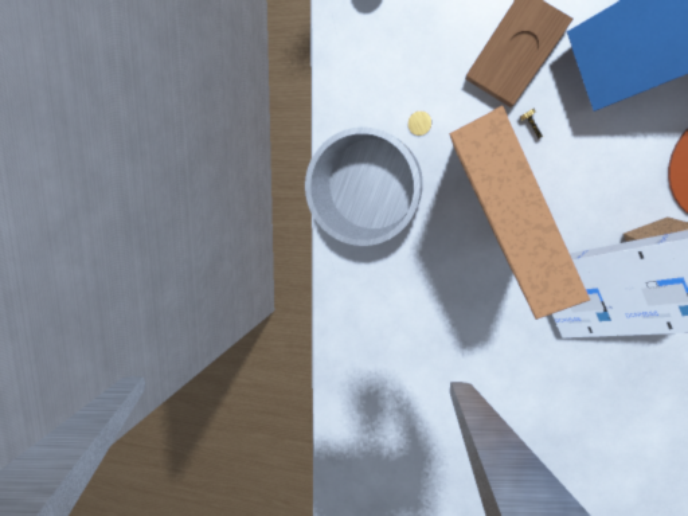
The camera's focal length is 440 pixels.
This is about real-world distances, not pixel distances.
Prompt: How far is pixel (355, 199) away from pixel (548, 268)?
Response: 0.219 m

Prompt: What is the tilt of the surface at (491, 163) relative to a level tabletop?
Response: 0°

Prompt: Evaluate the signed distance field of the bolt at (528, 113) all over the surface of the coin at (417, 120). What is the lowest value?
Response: 0.067 m

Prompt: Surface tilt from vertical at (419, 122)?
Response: 90°

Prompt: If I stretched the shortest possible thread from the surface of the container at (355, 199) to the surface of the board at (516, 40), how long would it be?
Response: 0.067 m

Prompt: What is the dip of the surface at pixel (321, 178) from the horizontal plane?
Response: 88°

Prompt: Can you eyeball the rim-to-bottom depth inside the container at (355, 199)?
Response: 0.048 m

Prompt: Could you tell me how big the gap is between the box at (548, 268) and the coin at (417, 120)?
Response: 0.023 m

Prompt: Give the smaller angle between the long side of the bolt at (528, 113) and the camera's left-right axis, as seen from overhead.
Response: 58°

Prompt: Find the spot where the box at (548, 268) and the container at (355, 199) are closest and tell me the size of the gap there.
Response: 0.029 m

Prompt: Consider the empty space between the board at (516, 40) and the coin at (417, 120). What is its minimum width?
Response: 0.038 m

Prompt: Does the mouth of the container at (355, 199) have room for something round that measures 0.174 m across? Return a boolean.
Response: False

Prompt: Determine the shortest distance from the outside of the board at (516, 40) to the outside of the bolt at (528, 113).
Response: 0.009 m

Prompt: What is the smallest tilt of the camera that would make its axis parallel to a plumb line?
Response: 19°

